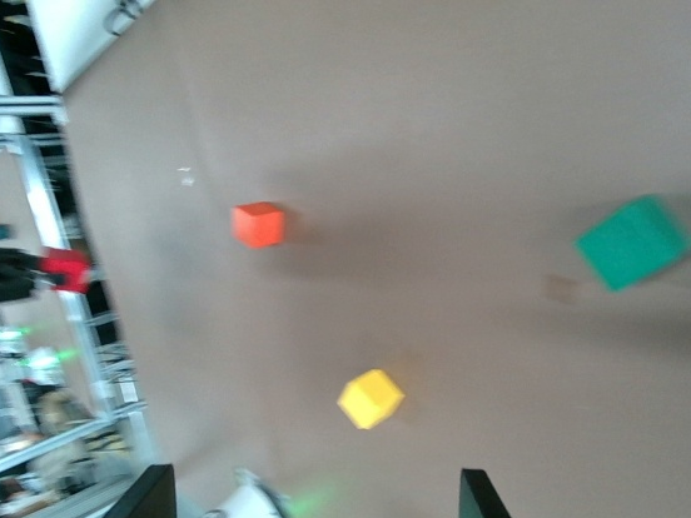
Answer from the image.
Give the along-axis distance from the fingertip plane to the green cube.
Approximately 17.9 cm.

Across and up/down, how far is the green cube from where the TCP is pointing?
Right 20.6 cm and up 8.0 cm.

